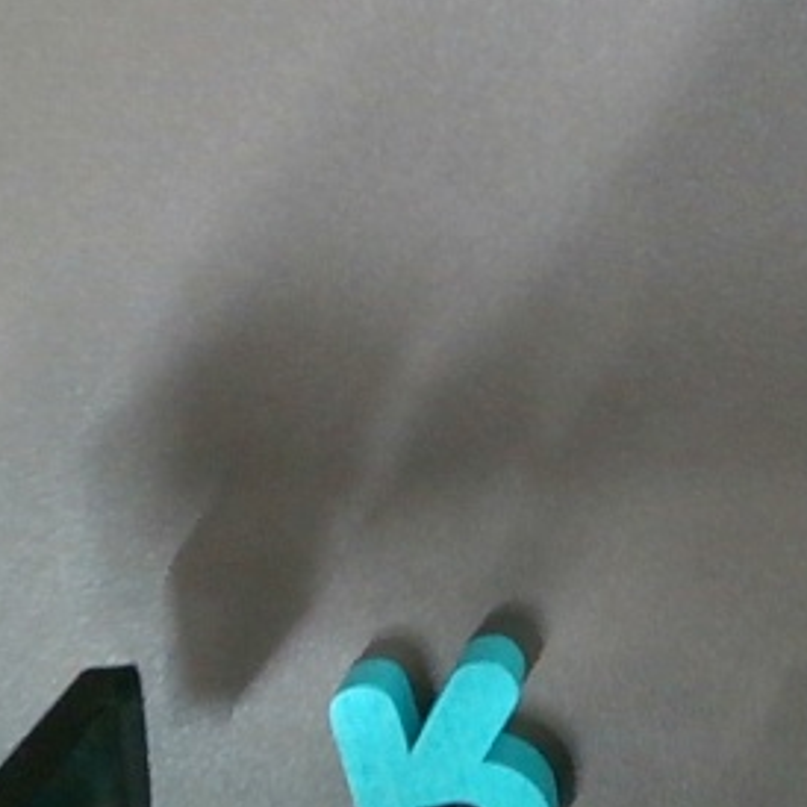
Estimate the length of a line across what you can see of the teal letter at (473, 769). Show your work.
True span ≈ 2.5 cm
Opposite edges: (355, 799), (541, 752)
Apparent span = √((541 − 355)² + (799 − 752)²) = 192 px
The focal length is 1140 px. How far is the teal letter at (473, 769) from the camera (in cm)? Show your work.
Depth = focal length × true span / apparent span = 1140 × 2.5 / 192 = 14.8 cm
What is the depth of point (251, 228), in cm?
14.8
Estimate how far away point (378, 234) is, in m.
0.15
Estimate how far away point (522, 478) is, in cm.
15.1
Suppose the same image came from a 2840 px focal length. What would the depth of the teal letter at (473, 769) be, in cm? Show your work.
Depth = focal length × true span / apparent span = 2840 × 2.5 / 192 = 37.0 cm
